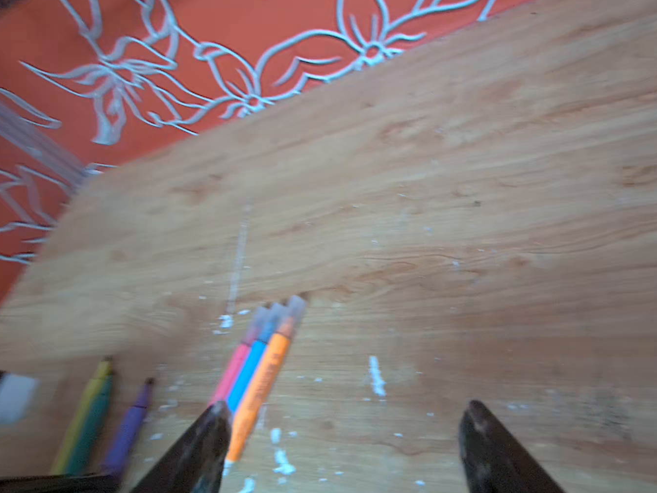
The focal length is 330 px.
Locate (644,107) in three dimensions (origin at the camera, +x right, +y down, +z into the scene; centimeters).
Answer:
(26.0, -10.7, 25.3)

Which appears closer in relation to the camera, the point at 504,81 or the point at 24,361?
the point at 504,81

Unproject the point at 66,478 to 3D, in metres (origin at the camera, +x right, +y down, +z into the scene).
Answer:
(-0.202, 0.168, 0.276)

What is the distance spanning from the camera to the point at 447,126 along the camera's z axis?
34.4 centimetres

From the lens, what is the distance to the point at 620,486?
165mm

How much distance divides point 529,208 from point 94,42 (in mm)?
686

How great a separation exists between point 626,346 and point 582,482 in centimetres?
7.6

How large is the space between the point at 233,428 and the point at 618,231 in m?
0.317

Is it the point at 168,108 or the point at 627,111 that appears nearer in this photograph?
the point at 627,111

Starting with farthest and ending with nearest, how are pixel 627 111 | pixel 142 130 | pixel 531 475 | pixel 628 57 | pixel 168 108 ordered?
pixel 142 130, pixel 168 108, pixel 628 57, pixel 627 111, pixel 531 475

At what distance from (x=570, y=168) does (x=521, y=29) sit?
0.210 meters

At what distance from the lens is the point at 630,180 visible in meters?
0.232

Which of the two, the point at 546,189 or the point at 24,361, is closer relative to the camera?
the point at 546,189

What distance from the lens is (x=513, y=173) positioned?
279mm

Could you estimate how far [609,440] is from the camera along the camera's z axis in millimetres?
175

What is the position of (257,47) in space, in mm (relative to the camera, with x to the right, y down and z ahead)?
(-112, -300, 520)

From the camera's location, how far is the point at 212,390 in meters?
0.316

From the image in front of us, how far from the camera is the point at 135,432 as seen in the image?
334mm

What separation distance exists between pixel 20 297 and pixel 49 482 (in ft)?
1.622

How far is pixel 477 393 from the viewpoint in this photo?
21.4 cm

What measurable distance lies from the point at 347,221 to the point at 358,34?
12.13 inches

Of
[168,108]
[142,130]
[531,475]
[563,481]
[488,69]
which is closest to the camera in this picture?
[531,475]

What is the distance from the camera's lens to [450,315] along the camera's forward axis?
9.69 inches
